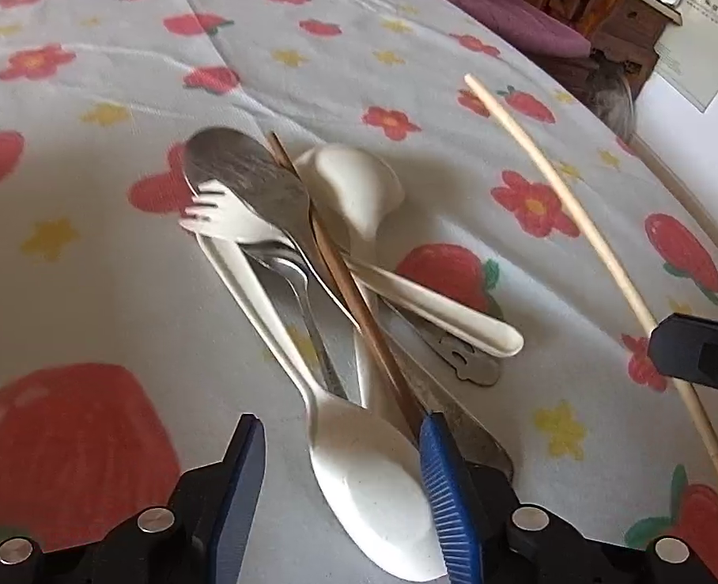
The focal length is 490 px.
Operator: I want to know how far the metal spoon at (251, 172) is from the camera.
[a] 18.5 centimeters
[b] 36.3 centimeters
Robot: a
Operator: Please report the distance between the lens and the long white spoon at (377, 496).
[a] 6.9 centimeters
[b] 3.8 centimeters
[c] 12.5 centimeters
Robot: c
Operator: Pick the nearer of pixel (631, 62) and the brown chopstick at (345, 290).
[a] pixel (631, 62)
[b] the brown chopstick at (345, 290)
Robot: b
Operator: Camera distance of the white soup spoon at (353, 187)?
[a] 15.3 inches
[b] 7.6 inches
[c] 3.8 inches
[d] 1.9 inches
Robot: b
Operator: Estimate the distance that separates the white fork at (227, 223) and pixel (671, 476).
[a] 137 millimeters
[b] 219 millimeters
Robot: b
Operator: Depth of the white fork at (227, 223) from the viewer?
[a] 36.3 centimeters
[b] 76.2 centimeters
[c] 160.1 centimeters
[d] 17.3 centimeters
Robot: d
